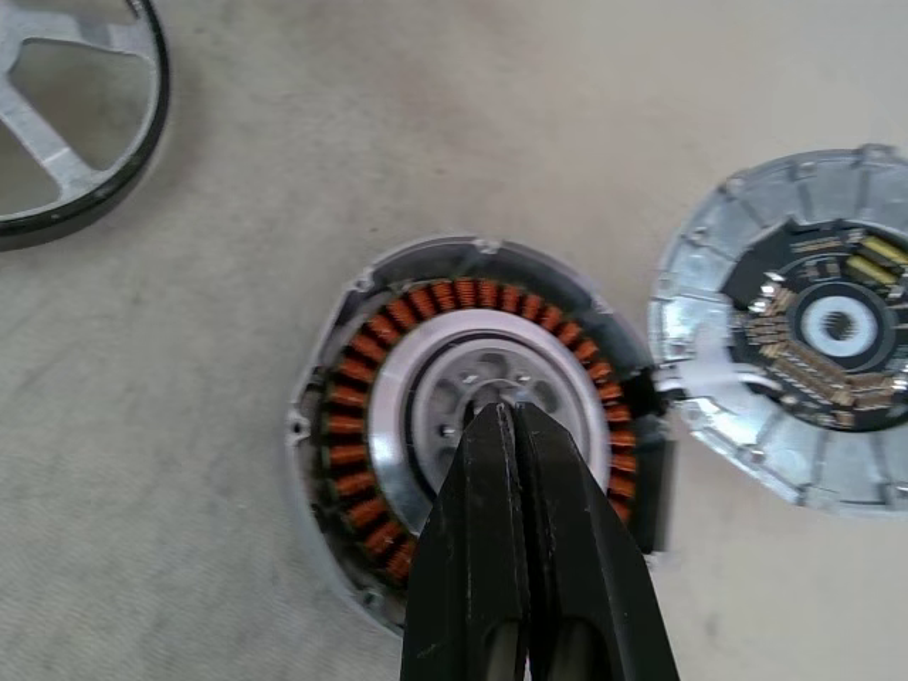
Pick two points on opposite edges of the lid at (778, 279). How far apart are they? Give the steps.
Physical size ≈ 8.4 cm
Edges: (778, 159), (778, 493)
Size in the image = 493 − 159 = 334 px
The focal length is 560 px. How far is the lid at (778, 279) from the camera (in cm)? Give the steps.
Depth = focal length × physical size / size in the image = 560 × 8.4 / 334 = 14.1 cm
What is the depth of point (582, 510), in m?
0.070
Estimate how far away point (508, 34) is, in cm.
21.3
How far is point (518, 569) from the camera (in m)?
0.062
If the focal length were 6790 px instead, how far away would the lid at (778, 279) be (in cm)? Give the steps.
Depth = focal length × physical size / size in the image = 6790 × 8.4 / 334 = 170.8 cm
